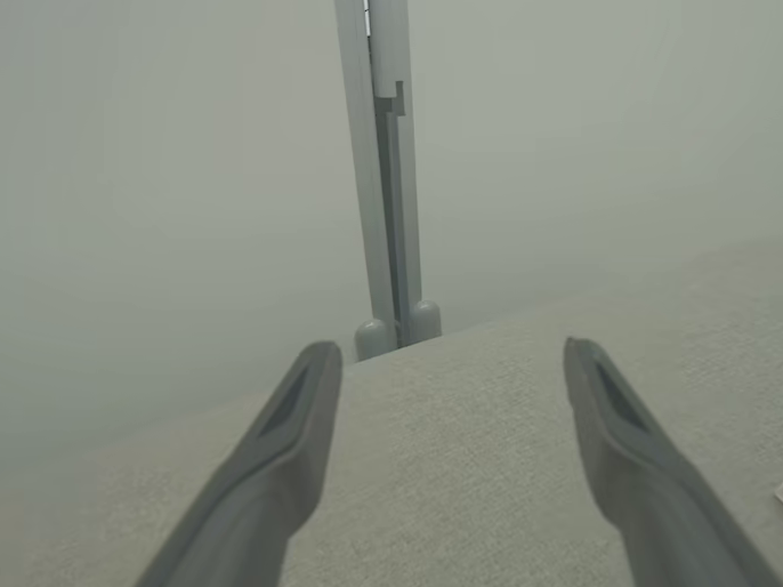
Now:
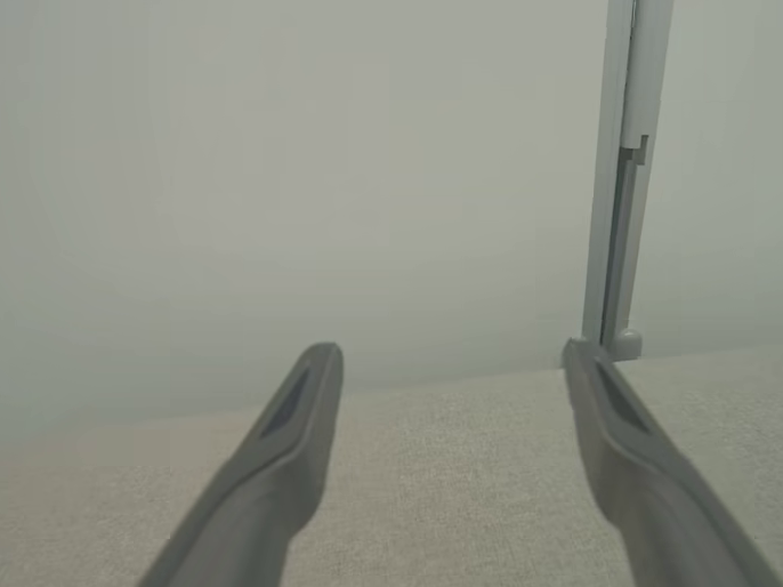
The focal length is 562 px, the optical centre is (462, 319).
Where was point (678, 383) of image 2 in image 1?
[458, 367]
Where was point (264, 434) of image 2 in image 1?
on the gripper
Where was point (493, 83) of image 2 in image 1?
[194, 22]
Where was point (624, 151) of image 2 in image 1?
[380, 101]
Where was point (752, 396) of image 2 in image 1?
[539, 369]
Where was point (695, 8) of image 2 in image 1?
out of view
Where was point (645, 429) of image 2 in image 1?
on the gripper
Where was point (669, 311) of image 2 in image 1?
[462, 273]
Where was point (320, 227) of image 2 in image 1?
out of view
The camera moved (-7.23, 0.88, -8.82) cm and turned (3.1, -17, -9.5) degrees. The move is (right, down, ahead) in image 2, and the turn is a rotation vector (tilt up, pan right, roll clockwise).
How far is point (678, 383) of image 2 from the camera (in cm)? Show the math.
Same point in image 1: (458, 367)
Lens distortion: small
Corrected for the turn = (458, 367) rotated by (-3.1, 17, 9.5) degrees = (618, 413)
Disparity in x = 618 − 678 = -60 px
Pixels from centre = 618 − 462 = 156 px
Depth = (focal length × move right − pixels from centre × move ahead) / disparity = (562 × (-7.23) − 156 × (-8.82)) / (-60) = (-4063.26 − (-1375.92)) / (-60) = -2687.34 / (-60) = 44.8 cm
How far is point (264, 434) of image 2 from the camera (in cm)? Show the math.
Same point in image 1: it moves with the camera, so can't triangulate
Depth ≈ 8.3 cm
